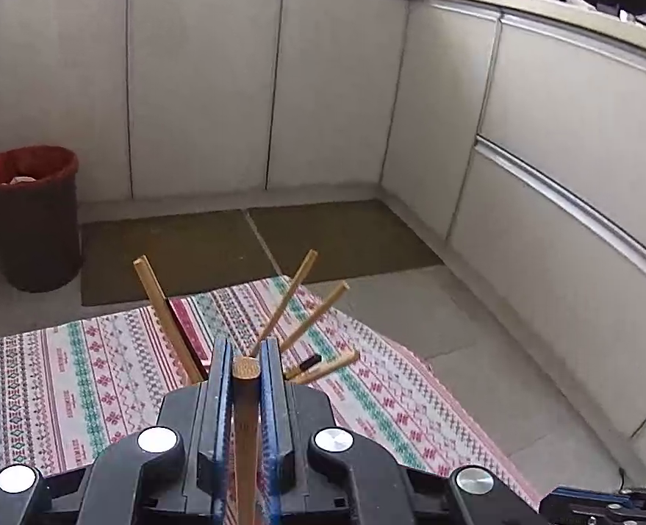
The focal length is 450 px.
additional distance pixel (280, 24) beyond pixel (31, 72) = 20.6 centimetres
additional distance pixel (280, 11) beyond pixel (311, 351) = 46.6 centimetres
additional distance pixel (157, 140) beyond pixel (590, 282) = 31.8 centimetres
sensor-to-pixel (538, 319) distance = 96.2 centimetres
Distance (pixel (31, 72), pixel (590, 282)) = 136.1 centimetres
